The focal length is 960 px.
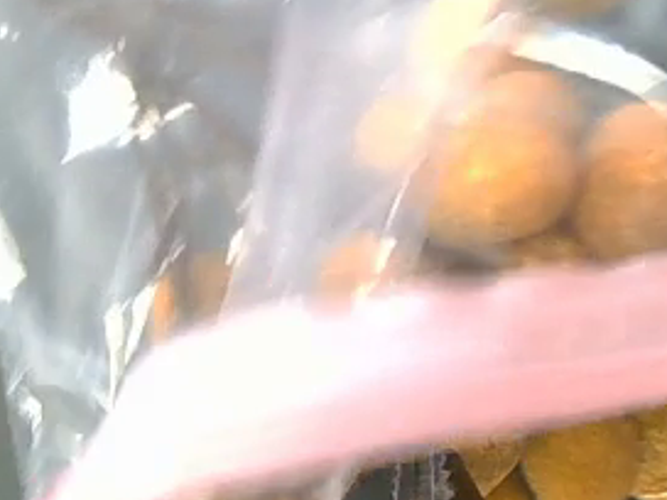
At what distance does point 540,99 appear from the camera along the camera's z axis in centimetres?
18.0

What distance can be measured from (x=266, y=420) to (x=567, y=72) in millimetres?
122

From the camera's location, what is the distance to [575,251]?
0.170 m

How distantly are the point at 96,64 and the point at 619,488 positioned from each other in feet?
0.528

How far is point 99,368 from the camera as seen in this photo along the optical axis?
24.2 centimetres

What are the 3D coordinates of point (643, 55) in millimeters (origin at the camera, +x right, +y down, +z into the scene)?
(61, -38, 188)

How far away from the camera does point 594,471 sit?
173mm

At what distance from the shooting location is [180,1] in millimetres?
239

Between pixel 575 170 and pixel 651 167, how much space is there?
13 millimetres

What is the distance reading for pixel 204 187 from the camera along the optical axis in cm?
22.4

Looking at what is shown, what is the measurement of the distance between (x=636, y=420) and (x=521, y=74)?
6.9 centimetres

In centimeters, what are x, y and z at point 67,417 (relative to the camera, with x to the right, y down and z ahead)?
(-7.0, 4.5, 25.8)

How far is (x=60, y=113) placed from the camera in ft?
0.839

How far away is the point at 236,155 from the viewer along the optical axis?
0.723 feet

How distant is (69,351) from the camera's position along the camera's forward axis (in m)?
0.255

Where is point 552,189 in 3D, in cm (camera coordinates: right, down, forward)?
(3.9, -1.1, 16.9)
